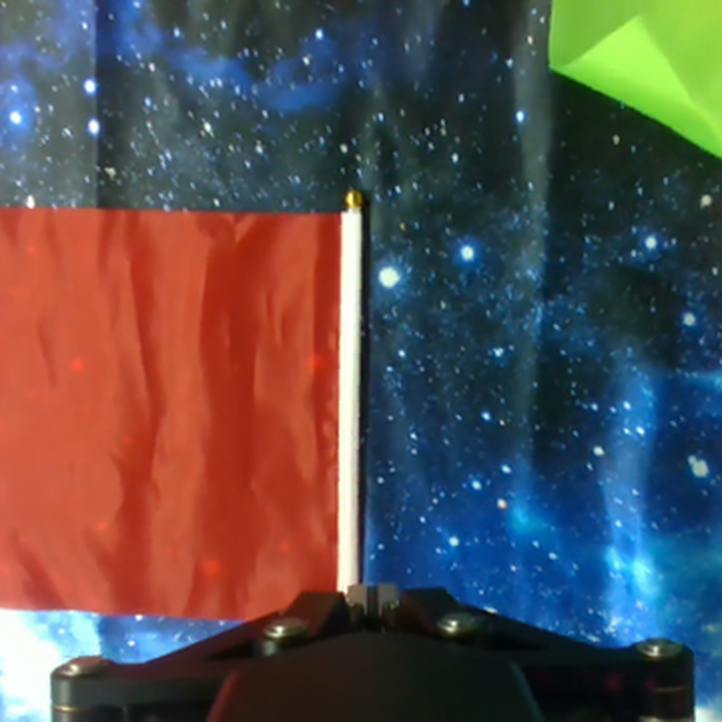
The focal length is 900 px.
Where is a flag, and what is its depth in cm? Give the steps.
Location: (65, 378)
Edges: (63, 211), (63, 608)
Span in pixels = 608 - 211 = 397 px
True span ≈ 19.8 cm
Depth = focal length * true span / span in pixels = 900 * 19.8 / 397 = 44.9 cm
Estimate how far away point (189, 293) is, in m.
0.433
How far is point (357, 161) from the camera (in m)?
0.419
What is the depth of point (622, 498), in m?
0.424
